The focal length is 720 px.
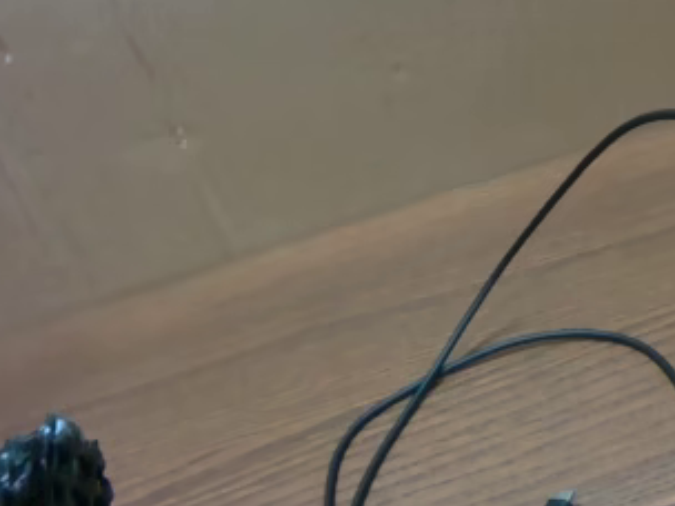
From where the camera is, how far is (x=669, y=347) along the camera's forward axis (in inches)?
14.20

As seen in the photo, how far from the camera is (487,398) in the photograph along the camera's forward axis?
15.15 inches

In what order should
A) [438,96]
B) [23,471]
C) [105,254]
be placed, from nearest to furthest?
[23,471], [438,96], [105,254]

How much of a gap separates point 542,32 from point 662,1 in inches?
4.07

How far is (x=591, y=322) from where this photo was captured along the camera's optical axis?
0.402 meters

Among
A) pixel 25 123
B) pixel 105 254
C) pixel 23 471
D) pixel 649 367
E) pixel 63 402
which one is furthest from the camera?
pixel 105 254

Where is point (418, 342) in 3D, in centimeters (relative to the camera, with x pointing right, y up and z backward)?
(5.2, -5.6, -45.4)

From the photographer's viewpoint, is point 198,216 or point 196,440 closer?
point 196,440

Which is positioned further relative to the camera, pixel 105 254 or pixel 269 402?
pixel 105 254

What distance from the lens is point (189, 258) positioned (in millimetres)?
681

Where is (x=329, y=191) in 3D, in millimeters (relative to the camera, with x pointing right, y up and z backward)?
(-4, 54, -642)

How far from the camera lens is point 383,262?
563 millimetres

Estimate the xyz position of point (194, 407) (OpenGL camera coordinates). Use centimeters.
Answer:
(-8.7, -9.7, -48.8)

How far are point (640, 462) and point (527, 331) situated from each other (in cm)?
12.2

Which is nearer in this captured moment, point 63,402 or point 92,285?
point 63,402

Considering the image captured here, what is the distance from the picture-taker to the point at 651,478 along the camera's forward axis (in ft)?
0.985

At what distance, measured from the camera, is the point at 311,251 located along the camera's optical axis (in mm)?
626

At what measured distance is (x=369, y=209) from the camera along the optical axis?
2.123 ft

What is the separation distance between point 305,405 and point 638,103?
38.0cm

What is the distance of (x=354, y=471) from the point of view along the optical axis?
14.88 inches

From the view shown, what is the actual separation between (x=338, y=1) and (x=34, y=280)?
0.371 m

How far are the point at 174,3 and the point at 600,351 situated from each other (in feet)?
1.381

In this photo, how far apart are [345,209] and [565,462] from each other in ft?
1.189
